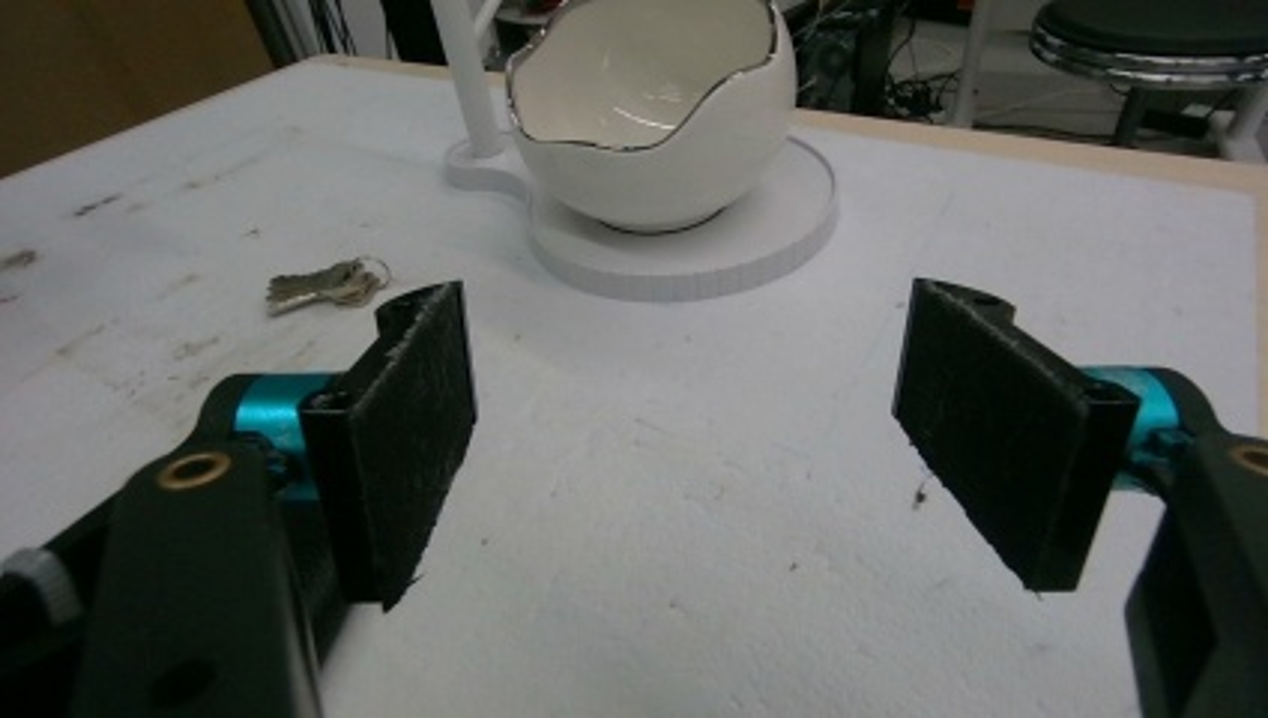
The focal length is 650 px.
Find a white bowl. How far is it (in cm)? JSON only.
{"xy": [653, 82], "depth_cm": 34.5}
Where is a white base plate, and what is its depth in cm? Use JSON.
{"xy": [719, 258], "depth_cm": 30.0}
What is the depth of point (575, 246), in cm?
32.2
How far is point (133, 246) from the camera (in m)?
0.410
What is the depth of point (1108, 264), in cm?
28.6
